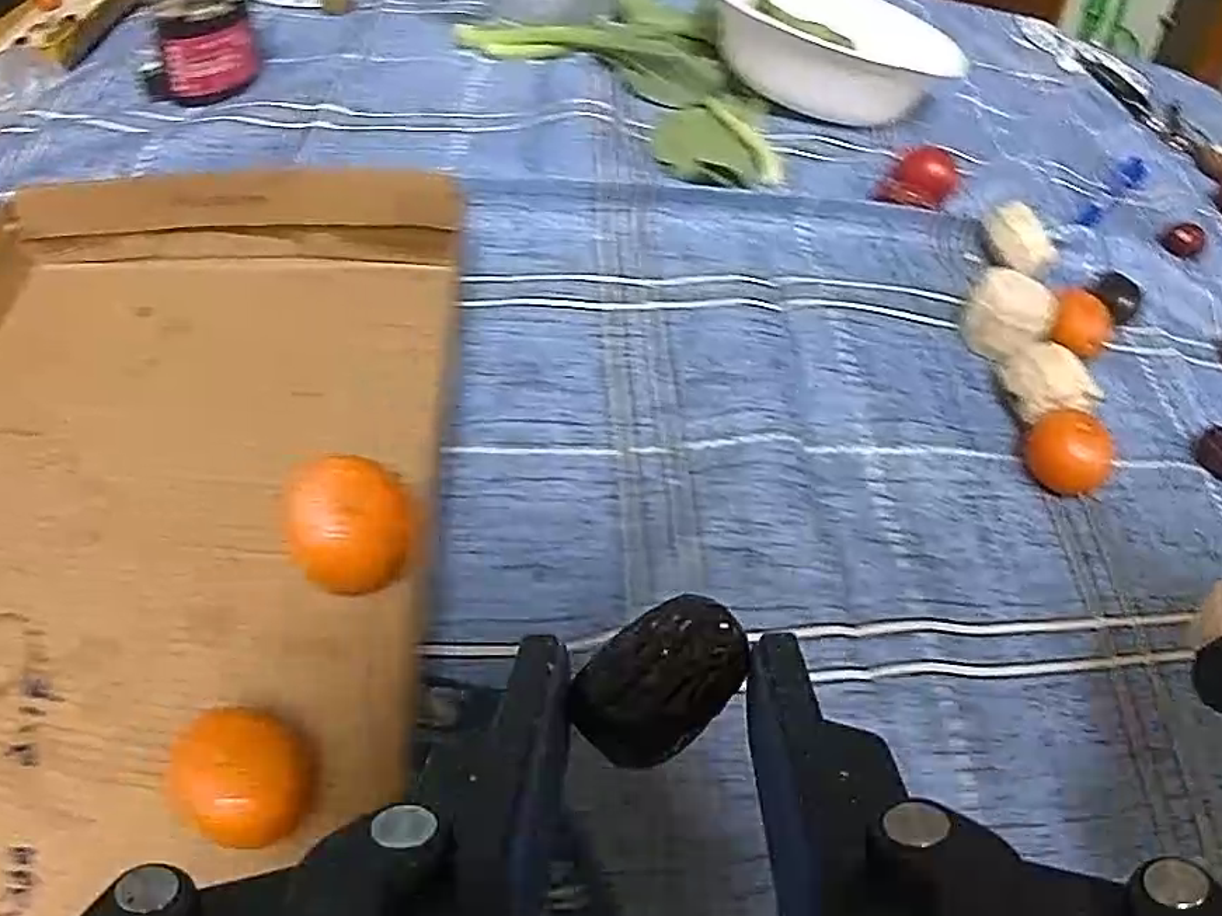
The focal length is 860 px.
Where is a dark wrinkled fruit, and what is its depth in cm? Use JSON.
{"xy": [661, 697], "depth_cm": 11.4}
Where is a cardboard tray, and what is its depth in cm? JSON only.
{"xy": [104, 277], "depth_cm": 29.8}
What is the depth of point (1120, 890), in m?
0.07
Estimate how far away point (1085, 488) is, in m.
0.28
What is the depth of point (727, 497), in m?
0.27
